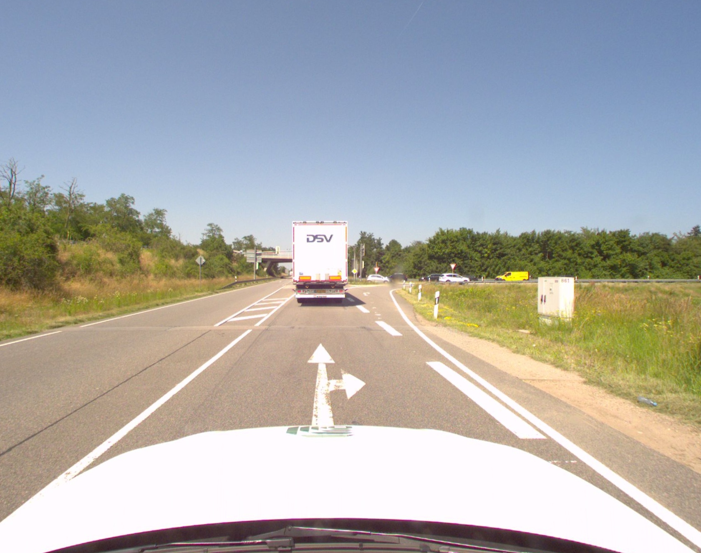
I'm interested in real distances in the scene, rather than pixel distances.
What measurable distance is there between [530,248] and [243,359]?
83.9 meters

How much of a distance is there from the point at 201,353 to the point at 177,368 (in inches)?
43.8

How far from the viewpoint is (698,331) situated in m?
6.13

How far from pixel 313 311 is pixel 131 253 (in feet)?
80.2

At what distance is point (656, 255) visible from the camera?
3180 inches

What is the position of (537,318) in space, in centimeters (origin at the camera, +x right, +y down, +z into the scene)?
(539, 122, 1244)

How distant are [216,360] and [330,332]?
13.0ft

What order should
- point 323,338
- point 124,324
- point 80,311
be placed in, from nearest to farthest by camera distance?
point 323,338 < point 124,324 < point 80,311

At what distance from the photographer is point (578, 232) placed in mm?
82903

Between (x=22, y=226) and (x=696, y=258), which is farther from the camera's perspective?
(x=696, y=258)

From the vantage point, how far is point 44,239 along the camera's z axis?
18.2 metres

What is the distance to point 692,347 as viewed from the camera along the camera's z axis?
6255 millimetres

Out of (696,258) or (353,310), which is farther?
(696,258)

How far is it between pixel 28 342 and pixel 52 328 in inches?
103

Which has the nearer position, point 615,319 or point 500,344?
point 500,344

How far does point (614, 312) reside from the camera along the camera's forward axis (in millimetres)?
11026

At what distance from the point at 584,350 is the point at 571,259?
8017cm

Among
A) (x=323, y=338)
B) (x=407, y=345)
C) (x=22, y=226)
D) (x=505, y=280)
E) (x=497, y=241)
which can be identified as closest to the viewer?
(x=407, y=345)

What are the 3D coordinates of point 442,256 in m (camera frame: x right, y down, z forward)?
(16.90, -3.82, 78.40)

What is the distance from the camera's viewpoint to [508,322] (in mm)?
12736

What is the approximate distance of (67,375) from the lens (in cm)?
582

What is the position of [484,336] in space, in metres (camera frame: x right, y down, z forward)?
(3.12, 1.40, 10.01)

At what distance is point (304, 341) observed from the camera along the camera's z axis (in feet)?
29.5
